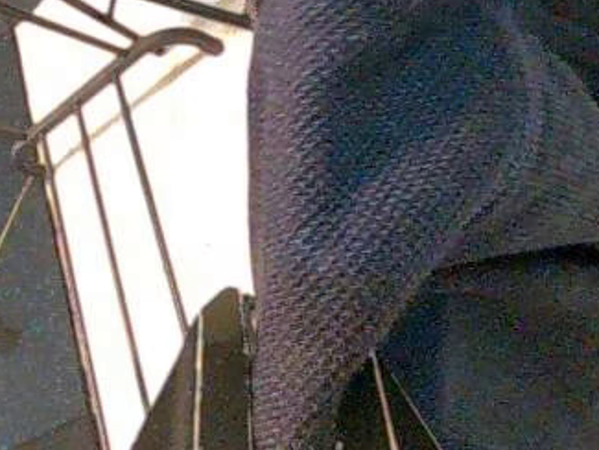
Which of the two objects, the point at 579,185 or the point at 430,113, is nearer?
the point at 430,113

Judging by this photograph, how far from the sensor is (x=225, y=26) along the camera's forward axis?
39.27 inches

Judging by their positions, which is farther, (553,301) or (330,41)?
(553,301)

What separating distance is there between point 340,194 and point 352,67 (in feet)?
0.043

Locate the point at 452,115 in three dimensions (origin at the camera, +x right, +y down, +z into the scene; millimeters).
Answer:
(15, -11, 79)

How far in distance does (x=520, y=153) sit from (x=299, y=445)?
0.041 m

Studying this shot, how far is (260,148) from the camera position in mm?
77

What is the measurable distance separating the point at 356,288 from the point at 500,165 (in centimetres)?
2.3

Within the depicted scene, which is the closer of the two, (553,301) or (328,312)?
(328,312)

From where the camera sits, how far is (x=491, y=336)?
0.397ft

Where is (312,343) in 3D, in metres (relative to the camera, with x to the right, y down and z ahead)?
(0.001, 0.011, 0.071)

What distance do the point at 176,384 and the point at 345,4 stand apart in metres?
0.042

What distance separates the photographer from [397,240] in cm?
7.3

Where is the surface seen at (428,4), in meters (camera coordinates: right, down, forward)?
(0.013, -0.023, 0.080)

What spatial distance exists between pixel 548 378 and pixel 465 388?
27mm

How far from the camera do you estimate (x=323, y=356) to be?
7.1cm

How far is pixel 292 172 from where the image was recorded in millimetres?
73

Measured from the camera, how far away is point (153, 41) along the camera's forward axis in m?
0.998

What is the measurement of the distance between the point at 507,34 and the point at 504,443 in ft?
0.202

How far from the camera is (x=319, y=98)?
74 millimetres

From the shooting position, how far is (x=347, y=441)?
0.236ft
